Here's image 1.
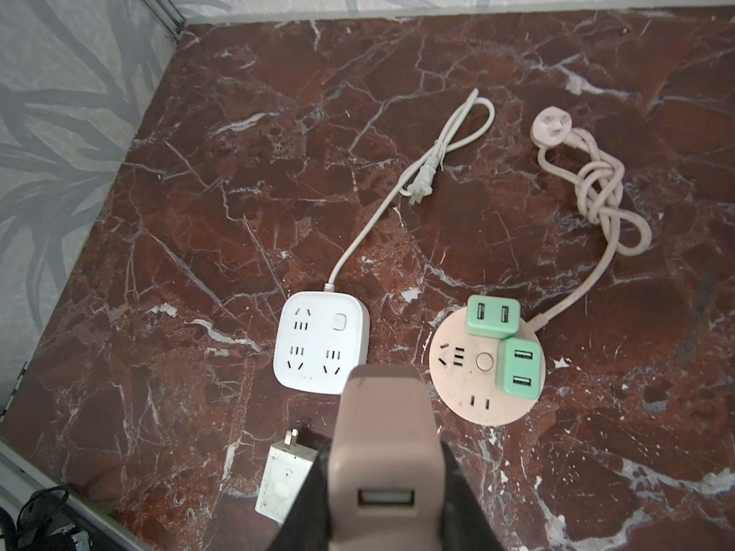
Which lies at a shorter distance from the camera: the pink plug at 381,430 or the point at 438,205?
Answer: the pink plug at 381,430
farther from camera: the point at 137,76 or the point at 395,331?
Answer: the point at 137,76
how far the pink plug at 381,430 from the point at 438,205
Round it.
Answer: 13 inches
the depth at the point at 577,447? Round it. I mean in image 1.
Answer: 10 inches
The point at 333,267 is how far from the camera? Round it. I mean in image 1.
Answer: 15 inches
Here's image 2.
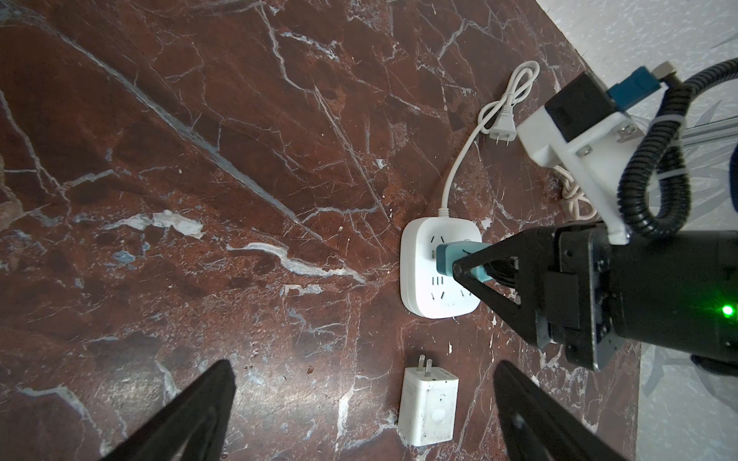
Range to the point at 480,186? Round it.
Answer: 14 inches
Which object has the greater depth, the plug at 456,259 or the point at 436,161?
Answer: the point at 436,161
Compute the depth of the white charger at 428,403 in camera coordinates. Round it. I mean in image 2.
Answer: 10 inches
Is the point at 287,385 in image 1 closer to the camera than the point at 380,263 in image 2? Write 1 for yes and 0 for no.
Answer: 0
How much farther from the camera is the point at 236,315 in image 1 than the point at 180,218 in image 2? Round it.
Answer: 8 inches
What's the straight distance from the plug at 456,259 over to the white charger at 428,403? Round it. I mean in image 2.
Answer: 5 inches
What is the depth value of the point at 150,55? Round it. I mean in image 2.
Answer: 7 inches
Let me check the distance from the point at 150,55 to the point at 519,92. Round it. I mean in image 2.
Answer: 17 inches
